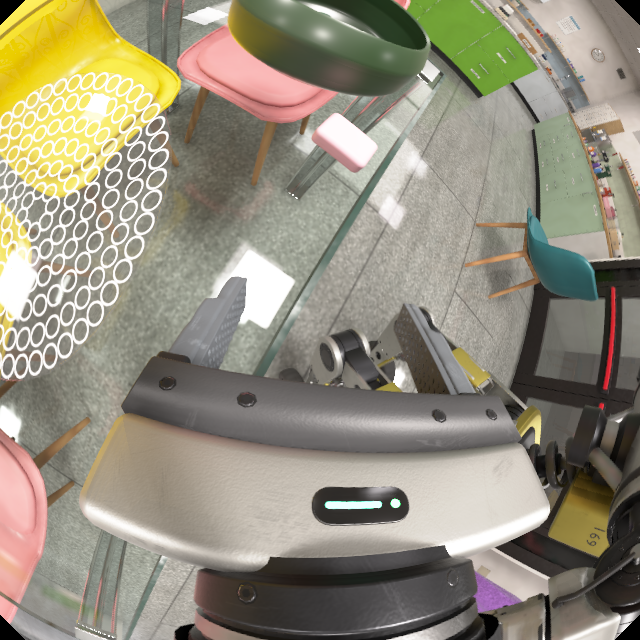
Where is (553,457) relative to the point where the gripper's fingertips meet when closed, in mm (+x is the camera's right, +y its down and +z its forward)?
(372, 230, 106)

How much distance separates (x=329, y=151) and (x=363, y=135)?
0.05 metres

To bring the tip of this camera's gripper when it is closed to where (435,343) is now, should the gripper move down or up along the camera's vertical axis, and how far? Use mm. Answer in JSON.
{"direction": "down", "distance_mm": 21}

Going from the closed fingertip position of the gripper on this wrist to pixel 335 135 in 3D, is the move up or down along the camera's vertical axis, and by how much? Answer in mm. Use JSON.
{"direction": "up", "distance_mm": 181}

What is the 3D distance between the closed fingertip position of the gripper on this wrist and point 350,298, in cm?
98.5

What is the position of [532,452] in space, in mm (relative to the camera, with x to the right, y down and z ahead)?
(364, 227, 304)

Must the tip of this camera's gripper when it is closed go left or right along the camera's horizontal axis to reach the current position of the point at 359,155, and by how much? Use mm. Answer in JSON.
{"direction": "right", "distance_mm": 39}

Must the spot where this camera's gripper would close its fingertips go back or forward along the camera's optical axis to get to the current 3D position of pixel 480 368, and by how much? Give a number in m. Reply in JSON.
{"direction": "forward", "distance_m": 0.397}

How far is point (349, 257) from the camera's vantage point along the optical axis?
1.12m

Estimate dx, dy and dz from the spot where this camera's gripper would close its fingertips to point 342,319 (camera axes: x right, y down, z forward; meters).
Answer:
(0.093, 0.007, 0.959)

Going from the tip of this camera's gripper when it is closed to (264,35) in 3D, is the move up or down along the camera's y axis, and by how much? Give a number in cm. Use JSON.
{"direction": "up", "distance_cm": 27.3}

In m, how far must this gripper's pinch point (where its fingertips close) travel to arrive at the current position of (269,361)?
0.10

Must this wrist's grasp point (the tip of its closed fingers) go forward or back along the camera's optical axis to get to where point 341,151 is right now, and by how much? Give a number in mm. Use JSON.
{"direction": "forward", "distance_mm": 79}

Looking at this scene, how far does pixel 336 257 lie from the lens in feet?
3.59

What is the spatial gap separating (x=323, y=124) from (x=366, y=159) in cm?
6.0

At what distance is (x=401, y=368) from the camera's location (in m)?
1.26

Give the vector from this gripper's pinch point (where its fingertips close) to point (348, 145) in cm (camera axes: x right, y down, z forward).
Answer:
(2.7, -17.2, 7.7)

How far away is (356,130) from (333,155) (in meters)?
0.04

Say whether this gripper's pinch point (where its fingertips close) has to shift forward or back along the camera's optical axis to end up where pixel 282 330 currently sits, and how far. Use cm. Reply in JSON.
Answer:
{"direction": "forward", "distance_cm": 8.1}

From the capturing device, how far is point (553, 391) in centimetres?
143.9
